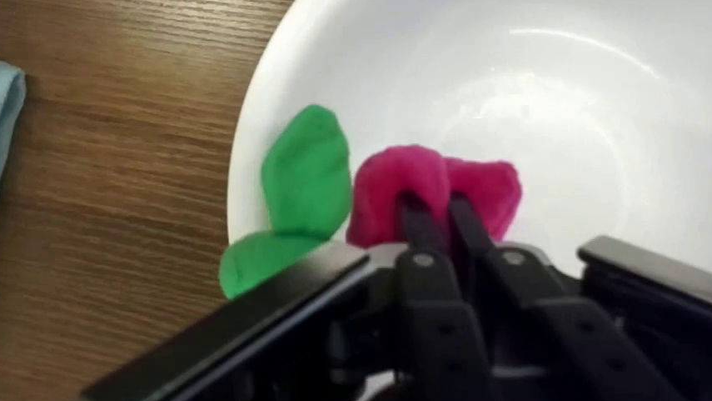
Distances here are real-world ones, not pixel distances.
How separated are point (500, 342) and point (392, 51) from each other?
0.505 ft

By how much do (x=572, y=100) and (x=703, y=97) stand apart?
4.5 cm

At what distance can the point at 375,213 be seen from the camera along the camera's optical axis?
0.169 meters

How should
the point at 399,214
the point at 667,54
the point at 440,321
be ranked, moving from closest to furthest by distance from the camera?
the point at 440,321
the point at 399,214
the point at 667,54

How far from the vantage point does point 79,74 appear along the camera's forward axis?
264 mm

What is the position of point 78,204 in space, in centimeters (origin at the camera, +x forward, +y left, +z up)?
(26.5, 12.2, -0.2)

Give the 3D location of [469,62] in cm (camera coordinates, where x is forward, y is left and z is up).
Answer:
(24.3, -4.5, 5.5)

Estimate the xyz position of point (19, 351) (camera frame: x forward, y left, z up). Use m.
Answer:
(0.266, 0.147, -0.066)

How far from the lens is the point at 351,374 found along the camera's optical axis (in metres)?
0.124

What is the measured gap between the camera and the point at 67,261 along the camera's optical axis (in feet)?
0.870

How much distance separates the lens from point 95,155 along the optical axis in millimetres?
264

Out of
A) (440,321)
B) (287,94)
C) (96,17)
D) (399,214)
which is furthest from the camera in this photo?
(96,17)

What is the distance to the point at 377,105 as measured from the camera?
23.9cm

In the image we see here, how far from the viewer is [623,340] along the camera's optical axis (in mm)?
99

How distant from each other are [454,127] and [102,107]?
6.02 inches

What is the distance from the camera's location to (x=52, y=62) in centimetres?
26.5

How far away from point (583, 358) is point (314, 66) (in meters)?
0.139

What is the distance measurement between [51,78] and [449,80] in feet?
0.571

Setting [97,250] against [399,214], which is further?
[97,250]

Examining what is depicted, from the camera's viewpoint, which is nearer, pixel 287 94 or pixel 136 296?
pixel 287 94

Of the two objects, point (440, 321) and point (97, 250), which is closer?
point (440, 321)

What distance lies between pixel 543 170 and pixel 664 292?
14.0cm

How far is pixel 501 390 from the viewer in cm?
9.5
